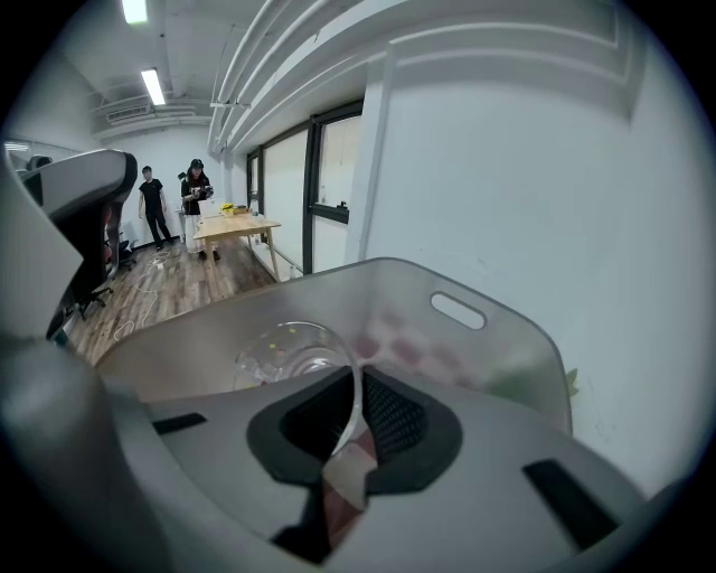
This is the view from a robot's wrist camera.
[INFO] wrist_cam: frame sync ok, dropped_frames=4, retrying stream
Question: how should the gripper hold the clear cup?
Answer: Gently, without squeezing hard

Question: Is the distance from the camera to the basket at column 493, row 335 smaller than the distance from the camera to the cup at column 290, row 349?
Answer: Nope

Question: So how far is the cup at column 290, row 349 from pixel column 457, row 273 (centimeters)? Just the number.
Answer: 61.9

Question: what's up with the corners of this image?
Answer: Black, from the fisheye lens

Question: Give me the direct distance from the basket at column 493, row 335 to pixel column 350, row 155. Measure in centimeters. Just the number.
Answer: 132.6

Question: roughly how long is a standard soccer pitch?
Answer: About 105 metres

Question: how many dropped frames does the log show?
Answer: The log shows 4 dropped frames.

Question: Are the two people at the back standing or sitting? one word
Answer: Standing

